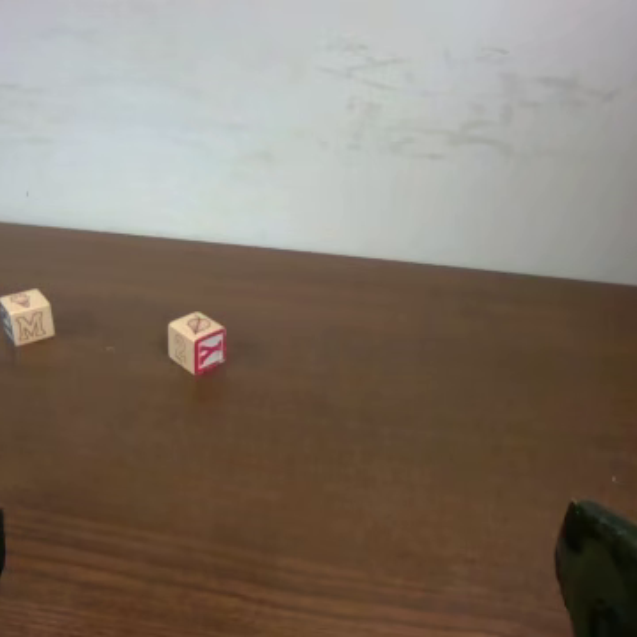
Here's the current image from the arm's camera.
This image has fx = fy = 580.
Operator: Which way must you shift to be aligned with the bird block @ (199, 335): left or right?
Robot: left
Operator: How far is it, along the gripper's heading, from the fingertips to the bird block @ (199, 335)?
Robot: 29.4cm
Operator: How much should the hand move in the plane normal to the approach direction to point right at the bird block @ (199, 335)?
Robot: 5.8cm left; 11.0cm down
